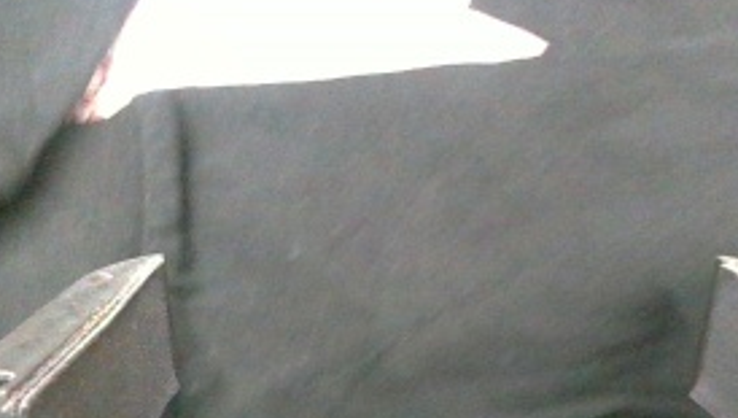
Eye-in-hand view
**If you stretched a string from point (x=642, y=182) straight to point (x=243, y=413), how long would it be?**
Roughly 0.105 meters.

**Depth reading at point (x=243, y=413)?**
0.120 meters, roughly.

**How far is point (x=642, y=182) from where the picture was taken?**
0.137 meters.

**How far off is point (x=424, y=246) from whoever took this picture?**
Maybe 0.136 meters.

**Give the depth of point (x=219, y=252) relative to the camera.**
Roughly 0.132 meters.

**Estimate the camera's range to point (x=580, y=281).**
Approximately 0.125 meters.

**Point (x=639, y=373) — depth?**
That's 0.108 meters.

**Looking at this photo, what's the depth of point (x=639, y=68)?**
0.151 meters, roughly.

